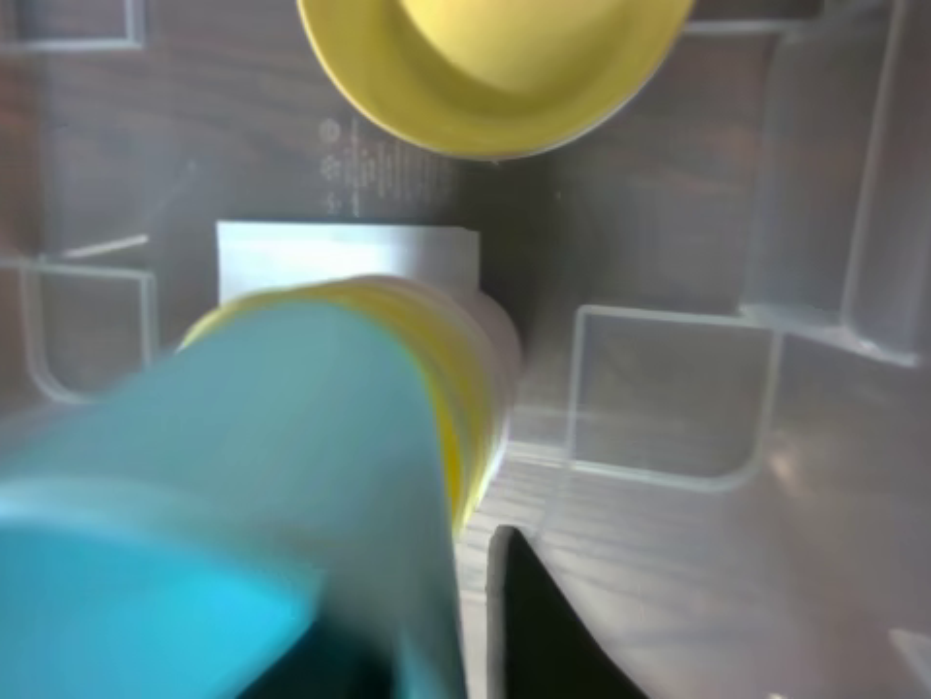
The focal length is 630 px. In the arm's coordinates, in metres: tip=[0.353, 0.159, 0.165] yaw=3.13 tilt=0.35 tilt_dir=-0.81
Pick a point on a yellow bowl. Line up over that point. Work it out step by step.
Yellow bowl: at (487, 78)
Spot straight below the gripper: (553, 360)
Error right in the image ≈ -0.021 m
Error up in the image ≈ 0.103 m
Image right, in the arm's axes = (cos(yaw), sin(yaw)) = (cos(3.13), sin(3.13)) = (-1.000, 0.012)
Image up, in the arm's axes = (-sin(yaw), cos(yaw)) = (-0.012, -1.000)
Move = error right * image right + error up * image up = -0.021 * (-1.000, 0.012) + 0.103 * (-0.012, -1.000) = (0.020, -0.103) m
New position = tip + move = (0.353, 0.159) + (0.020, -0.103) = (0.373, 0.056) m
Length of the move = sqrt(0.020^2 + (-0.103)^2) = 0.105 m
Lined up to begin with (within 0.02 m)? 0.105 >= 0.02, so no
